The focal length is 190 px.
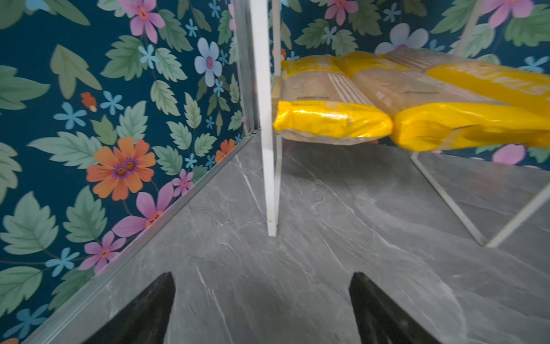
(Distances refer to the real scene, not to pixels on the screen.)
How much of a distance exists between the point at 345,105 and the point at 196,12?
39.3 centimetres

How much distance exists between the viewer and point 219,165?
1.559 ft

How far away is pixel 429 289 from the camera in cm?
21.7

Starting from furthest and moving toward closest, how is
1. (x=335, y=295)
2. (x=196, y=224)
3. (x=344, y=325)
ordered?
(x=196, y=224) > (x=335, y=295) > (x=344, y=325)

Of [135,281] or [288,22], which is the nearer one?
[135,281]

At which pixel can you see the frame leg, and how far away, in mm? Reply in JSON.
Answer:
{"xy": [269, 178], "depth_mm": 223}

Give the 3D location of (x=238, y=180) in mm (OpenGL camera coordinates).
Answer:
(-52, -12, -389)

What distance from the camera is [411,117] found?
0.128 meters

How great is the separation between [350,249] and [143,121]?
37.7 cm

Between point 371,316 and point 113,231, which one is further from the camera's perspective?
point 113,231

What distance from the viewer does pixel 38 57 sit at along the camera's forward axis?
0.210m

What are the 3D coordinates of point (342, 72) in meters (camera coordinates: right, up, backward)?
(0.104, 0.125, -0.252)

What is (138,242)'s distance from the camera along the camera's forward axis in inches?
12.28

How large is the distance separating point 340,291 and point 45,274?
375 millimetres

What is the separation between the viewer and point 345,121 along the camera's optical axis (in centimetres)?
14.0

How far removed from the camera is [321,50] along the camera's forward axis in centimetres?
45.3

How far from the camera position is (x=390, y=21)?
378 mm

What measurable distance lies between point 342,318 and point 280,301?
67 millimetres
